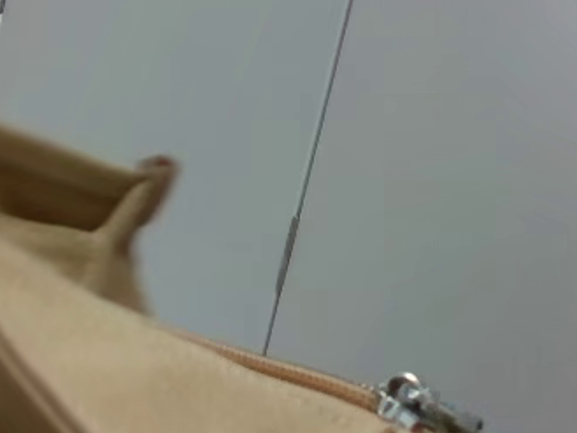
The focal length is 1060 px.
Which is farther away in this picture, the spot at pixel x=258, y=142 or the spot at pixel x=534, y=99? spot at pixel x=258, y=142
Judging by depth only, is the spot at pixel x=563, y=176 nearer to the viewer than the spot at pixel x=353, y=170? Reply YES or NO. YES
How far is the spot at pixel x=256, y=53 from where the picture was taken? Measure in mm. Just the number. 706
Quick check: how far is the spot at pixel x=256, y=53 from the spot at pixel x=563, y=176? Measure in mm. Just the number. 241
